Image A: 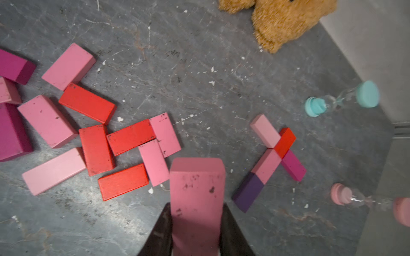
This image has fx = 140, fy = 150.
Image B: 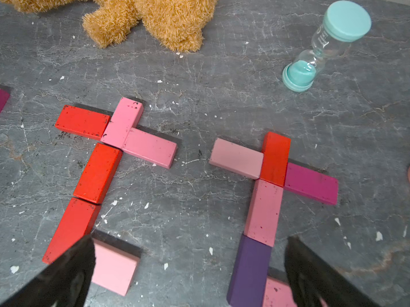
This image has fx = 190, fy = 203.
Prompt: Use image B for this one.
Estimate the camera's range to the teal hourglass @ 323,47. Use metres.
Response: 0.217

